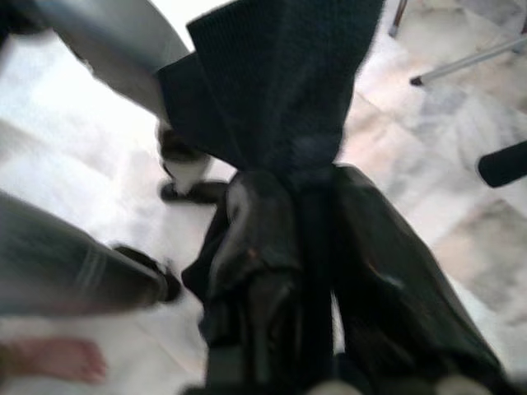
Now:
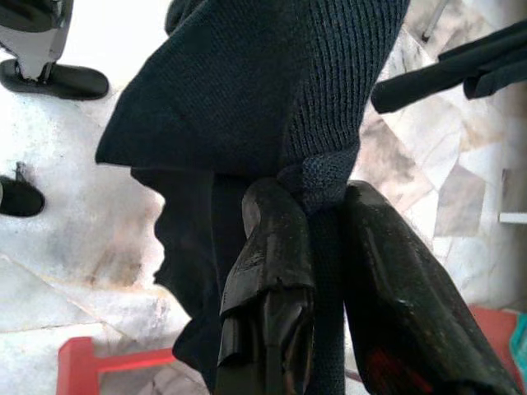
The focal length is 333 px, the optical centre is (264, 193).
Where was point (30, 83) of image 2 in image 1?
[181, 197]
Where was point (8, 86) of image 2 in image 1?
[165, 200]
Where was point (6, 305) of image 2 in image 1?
[149, 384]
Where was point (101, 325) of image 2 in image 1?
out of view
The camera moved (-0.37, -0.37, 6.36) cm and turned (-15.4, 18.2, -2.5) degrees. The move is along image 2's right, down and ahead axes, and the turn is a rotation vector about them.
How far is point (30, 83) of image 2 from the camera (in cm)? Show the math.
In image 1: (181, 197)
Lens distortion: small
Without the rotation = (181, 197) rotated by (15.4, -18.2, 2.5) degrees = (50, 91)
Shift in x = 50 - 30 = 20 px
Pixels from centre = 50 - 264 = -214 px
Depth = (focal length · move right - pixels from centre · move ahead) / shift = (333 · (-0.37) - (-214) · 6.36) / 20 = (-123.21 - (-1361.04)) / 20 = 1237.83 / 20 = 61.9 cm
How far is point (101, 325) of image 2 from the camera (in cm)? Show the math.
In image 1: out of view, so can't triangulate
Depth ≈ 72.1 cm
